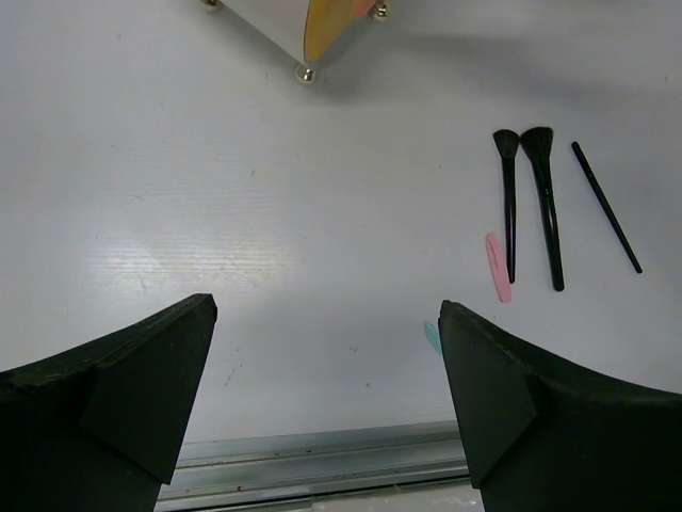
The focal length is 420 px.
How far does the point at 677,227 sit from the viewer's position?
513 millimetres

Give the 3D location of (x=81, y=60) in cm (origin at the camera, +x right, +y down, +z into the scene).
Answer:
(-26.1, -20.1, 41.6)

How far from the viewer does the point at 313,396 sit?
0.431m

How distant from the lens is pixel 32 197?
40.1 centimetres

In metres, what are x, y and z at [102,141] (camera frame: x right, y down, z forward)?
(-0.238, -0.118, 0.414)

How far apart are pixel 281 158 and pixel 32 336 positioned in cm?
29.6

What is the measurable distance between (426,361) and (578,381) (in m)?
0.390

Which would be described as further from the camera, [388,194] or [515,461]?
[388,194]

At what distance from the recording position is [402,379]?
0.447 metres

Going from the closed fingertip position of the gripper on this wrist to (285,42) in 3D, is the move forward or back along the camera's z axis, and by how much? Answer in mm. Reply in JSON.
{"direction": "forward", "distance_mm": 172}

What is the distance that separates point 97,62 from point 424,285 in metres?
0.408

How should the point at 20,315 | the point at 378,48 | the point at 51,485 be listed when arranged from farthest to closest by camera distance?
the point at 378,48 → the point at 20,315 → the point at 51,485

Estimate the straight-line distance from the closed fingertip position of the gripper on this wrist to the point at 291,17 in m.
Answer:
0.239

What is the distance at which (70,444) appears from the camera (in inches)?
2.88

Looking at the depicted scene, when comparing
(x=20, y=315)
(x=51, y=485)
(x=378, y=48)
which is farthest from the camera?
(x=378, y=48)

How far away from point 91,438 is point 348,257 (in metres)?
0.372

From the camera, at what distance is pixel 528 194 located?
484 mm

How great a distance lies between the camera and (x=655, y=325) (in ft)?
1.639

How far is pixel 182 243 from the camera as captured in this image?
420mm

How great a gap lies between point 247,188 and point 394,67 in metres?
0.214

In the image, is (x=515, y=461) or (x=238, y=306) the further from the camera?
(x=238, y=306)

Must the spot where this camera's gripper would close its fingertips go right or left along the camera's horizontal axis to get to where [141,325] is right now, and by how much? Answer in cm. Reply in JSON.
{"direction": "left", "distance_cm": 4.7}

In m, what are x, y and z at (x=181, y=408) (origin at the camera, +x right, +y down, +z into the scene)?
(-0.047, 0.044, 0.123)

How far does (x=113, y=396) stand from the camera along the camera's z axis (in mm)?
87

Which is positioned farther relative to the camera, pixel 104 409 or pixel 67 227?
pixel 67 227

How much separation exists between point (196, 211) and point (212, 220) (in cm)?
1.8

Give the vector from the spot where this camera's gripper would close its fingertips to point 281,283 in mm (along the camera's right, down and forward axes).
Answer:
(-55, 7, 283)
